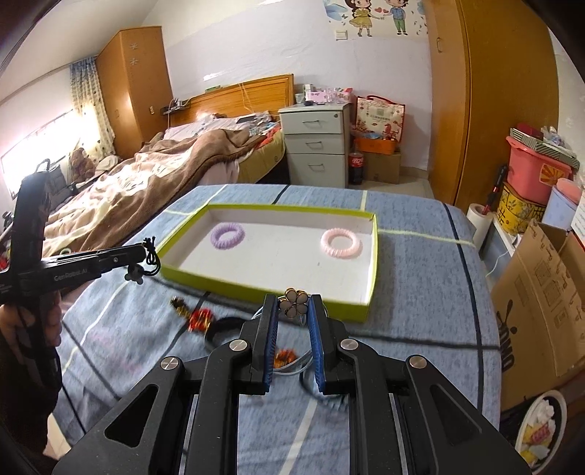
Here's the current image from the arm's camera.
closer to camera (the spot at [283, 421] vs the spot at [244, 391]): the spot at [244, 391]
the flower charm near [295, 304] range from camera: 12.4 cm
the spot at [333, 388] or the spot at [274, 125] nearer camera: the spot at [333, 388]
viewer distance to the spot at [220, 255]: 30.5 cm
